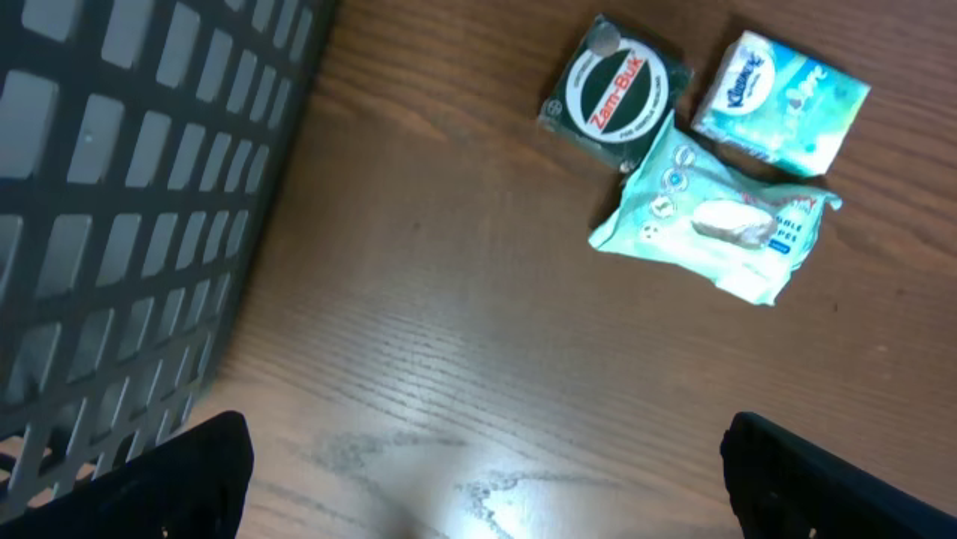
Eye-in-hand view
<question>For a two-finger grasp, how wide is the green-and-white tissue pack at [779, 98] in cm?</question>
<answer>7</answer>
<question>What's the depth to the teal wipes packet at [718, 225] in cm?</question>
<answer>27</answer>
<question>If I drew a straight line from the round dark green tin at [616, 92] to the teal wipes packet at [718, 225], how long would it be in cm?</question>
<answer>9</answer>
